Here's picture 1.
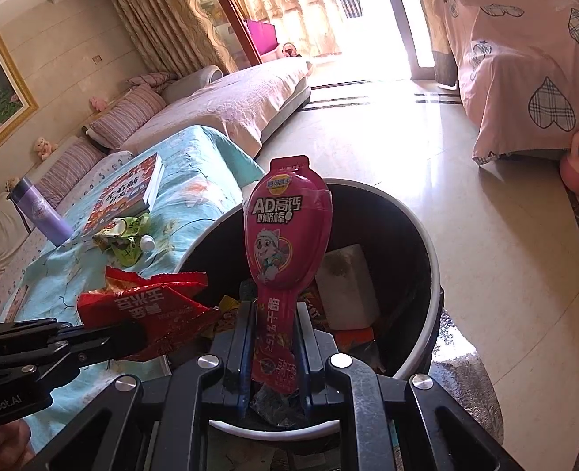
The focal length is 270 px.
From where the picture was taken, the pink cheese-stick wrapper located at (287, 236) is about 110 mm away.
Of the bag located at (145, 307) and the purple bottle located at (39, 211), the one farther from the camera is the purple bottle.
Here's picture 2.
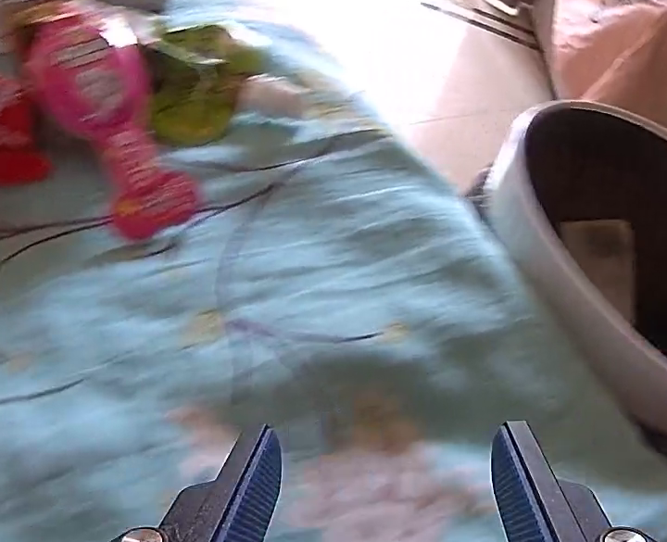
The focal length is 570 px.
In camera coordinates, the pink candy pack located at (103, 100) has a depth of 198 mm.
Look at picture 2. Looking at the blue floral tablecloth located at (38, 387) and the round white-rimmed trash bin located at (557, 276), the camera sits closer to the blue floral tablecloth.
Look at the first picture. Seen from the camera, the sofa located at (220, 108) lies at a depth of 1217 mm.
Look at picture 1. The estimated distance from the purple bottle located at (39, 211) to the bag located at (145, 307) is 567 mm.
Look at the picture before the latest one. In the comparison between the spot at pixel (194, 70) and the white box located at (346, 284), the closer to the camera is the white box located at (346, 284).
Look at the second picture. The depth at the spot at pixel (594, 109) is 294 mm.
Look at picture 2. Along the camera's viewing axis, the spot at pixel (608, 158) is 316 mm out.
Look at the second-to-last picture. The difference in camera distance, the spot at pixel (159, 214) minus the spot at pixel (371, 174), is -724 mm.
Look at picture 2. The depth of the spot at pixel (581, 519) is 80 mm.
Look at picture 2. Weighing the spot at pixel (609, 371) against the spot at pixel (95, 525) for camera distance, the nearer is the spot at pixel (95, 525).
